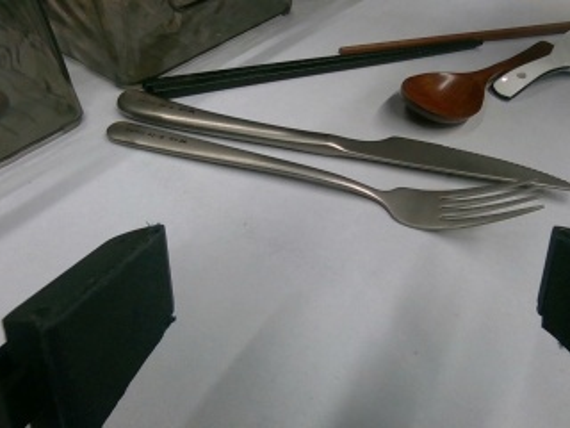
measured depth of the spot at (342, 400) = 12.1 cm.
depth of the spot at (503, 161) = 18.7 cm.
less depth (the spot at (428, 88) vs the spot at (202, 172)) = The spot at (202, 172).
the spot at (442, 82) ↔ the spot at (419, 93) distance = 2.0 cm.
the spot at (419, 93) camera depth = 20.9 cm.
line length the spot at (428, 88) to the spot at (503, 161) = 6.0 cm.
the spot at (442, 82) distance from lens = 21.6 cm.
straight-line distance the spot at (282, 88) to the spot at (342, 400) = 16.8 cm.
